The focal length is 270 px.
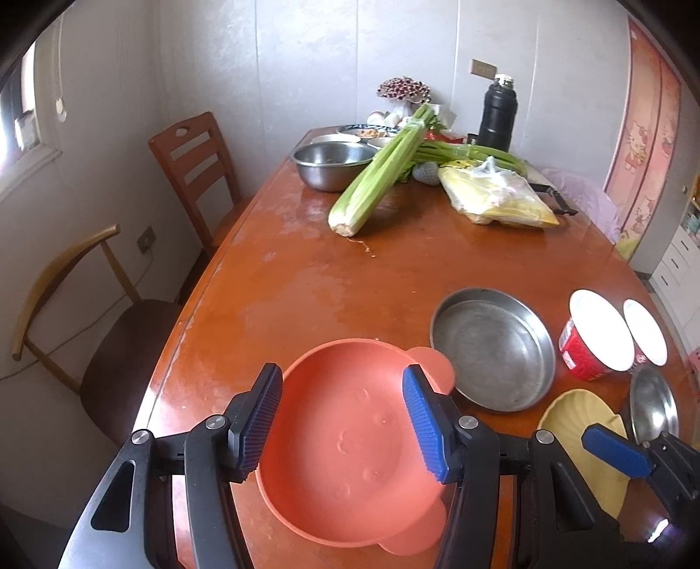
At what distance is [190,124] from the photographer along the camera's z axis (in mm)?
761

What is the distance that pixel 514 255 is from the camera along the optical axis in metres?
0.346

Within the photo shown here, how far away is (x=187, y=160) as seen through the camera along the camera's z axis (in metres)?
0.760

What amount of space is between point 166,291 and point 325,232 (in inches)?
41.04

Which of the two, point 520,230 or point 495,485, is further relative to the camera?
point 520,230

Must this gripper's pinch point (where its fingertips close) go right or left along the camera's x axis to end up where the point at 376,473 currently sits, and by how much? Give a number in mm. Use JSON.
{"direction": "right", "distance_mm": 23}

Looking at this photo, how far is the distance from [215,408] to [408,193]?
17.91 inches

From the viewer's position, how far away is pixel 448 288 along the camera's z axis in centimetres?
29.6

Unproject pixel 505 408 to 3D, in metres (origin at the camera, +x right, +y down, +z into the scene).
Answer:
(0.129, 0.088, 0.177)

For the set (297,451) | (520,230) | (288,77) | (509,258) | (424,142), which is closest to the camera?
(297,451)

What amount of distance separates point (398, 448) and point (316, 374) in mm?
86

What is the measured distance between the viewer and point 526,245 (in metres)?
0.367

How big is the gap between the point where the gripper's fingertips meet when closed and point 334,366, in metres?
0.084

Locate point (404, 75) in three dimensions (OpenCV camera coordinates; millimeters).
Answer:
(231, -881, 771)

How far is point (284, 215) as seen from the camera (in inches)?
16.11

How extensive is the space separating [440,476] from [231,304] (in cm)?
27.1

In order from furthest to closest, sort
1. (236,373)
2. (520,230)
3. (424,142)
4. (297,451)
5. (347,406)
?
1. (424,142)
2. (520,230)
3. (236,373)
4. (347,406)
5. (297,451)

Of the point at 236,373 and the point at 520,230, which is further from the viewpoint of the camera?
the point at 520,230

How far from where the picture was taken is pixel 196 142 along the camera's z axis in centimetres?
86.8

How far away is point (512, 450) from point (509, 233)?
428 mm

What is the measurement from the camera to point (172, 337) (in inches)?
9.73

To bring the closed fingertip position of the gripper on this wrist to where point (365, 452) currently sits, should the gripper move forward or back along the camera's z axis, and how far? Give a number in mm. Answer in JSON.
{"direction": "forward", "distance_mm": 46}

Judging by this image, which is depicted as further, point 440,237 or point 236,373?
point 440,237

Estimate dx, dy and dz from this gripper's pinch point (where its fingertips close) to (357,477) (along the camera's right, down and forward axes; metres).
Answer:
(0.009, 0.093, 0.032)

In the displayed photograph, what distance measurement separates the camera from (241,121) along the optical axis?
2.991 ft

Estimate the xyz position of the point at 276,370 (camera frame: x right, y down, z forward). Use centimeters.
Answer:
(-2.9, 3.0, 11.0)

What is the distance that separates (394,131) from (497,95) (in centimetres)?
32.8
